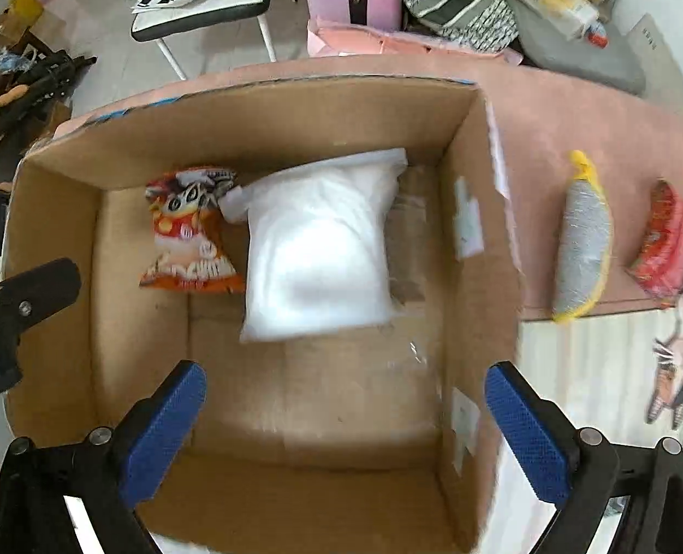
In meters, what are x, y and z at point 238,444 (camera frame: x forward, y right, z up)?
(0.241, -0.084, -0.137)

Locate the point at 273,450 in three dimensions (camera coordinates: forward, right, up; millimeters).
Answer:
(239, -54, -138)

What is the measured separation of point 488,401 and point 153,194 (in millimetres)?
252

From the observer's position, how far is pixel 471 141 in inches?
6.43

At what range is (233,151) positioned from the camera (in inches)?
8.43

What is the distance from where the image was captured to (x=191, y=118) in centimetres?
16.8

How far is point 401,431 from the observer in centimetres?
23.3

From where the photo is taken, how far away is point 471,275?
182 millimetres

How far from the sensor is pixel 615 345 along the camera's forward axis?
228 mm

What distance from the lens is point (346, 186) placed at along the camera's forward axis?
7.60 inches

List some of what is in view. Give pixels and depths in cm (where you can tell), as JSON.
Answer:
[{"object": "red-orange panda snack bag", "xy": [191, 230], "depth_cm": 21.1}, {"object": "red snack bag", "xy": [666, 238]}, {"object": "open cardboard box", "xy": [477, 203], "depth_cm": 16.6}, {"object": "white soft bag", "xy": [316, 246], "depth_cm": 18.7}, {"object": "cat-print cloth", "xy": [674, 377]}]

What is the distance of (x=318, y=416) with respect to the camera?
23.9cm

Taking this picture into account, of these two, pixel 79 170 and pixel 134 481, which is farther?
pixel 79 170

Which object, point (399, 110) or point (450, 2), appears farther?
point (450, 2)

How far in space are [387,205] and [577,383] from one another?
0.747ft

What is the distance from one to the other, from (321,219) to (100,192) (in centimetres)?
24.5

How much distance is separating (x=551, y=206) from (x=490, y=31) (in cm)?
66.7

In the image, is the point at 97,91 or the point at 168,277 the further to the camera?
the point at 97,91
